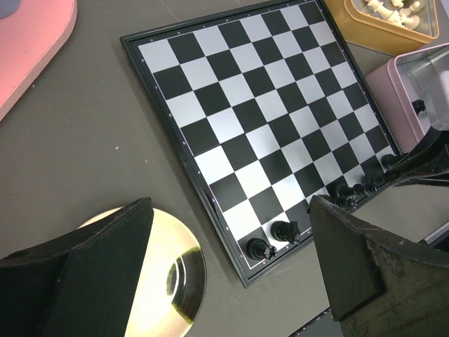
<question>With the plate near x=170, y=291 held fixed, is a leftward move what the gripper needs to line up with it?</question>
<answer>Yes</answer>
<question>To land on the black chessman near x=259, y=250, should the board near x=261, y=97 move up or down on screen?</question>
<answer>Down</answer>
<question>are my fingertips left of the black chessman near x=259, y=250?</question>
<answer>Yes</answer>
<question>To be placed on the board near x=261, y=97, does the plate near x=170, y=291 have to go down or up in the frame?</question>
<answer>Up</answer>
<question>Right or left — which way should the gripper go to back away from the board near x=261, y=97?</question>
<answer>Left</answer>
